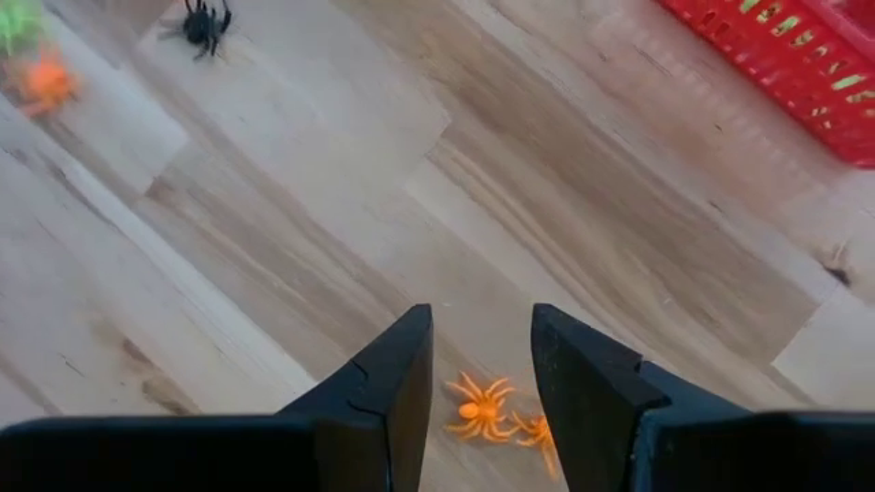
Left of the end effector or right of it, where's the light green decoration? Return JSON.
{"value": "left"}
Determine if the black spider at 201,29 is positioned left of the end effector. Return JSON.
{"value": true}
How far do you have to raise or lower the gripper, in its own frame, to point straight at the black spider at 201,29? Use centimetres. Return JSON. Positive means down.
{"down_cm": -7.9}
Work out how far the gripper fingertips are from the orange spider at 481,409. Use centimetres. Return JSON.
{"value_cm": 9.4}
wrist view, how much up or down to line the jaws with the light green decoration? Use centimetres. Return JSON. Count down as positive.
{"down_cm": -7.6}
